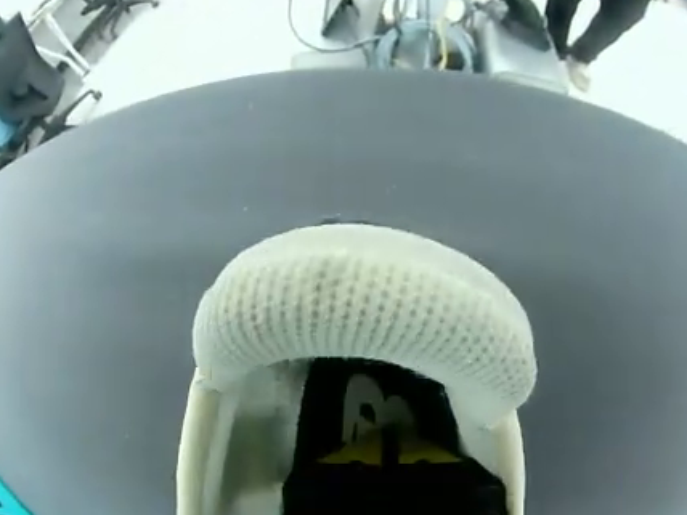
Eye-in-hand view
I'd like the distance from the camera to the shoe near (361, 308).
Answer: roughly 0.064 m
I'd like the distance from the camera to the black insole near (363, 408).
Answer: roughly 0.107 m
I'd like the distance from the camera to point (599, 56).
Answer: roughly 1.097 m
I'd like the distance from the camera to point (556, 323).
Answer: roughly 0.133 m
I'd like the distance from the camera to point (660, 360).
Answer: roughly 0.115 m
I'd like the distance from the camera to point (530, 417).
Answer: roughly 0.122 m
